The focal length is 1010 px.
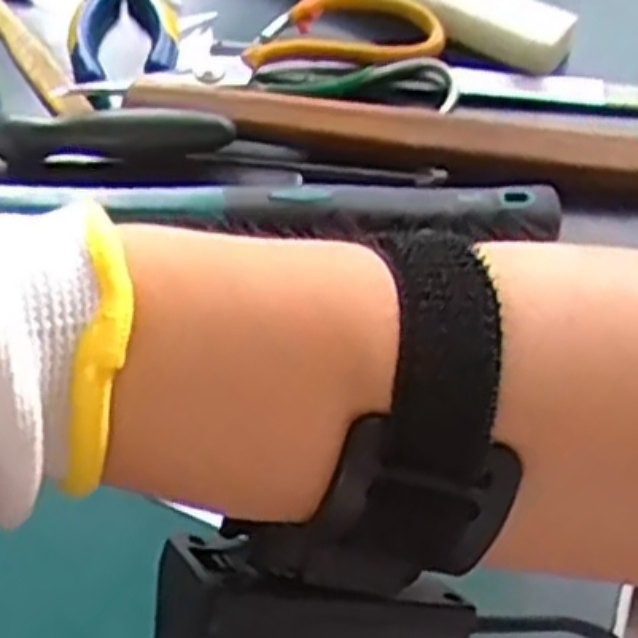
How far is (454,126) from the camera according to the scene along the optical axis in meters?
0.461

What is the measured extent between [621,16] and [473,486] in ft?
1.490

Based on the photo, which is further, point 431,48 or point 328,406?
point 431,48

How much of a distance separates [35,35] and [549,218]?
292mm

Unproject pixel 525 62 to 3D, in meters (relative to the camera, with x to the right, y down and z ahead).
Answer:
(0.103, -0.127, 0.503)

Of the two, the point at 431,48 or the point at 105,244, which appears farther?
the point at 431,48

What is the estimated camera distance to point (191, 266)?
0.567ft

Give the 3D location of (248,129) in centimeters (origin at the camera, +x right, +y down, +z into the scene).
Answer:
(-3.3, -8.8, 47.2)

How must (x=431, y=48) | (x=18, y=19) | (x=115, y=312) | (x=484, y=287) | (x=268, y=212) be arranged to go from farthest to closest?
(x=18, y=19) → (x=431, y=48) → (x=268, y=212) → (x=484, y=287) → (x=115, y=312)

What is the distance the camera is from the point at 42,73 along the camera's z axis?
502 mm

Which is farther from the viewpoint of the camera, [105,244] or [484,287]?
[484,287]

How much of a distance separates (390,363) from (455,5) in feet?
1.257

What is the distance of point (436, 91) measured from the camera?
501mm

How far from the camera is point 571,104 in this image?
0.504 meters

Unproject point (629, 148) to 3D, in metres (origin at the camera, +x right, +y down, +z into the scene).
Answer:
(0.135, -0.074, 0.440)

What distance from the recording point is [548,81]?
0.504 m

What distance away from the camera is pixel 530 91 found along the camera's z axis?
0.504 m

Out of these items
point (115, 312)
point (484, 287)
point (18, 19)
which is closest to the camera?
point (115, 312)

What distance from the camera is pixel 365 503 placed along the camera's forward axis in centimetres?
18.6

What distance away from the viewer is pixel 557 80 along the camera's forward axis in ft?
1.648

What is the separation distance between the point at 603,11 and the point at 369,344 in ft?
1.536

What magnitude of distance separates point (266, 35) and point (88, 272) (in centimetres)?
36.5
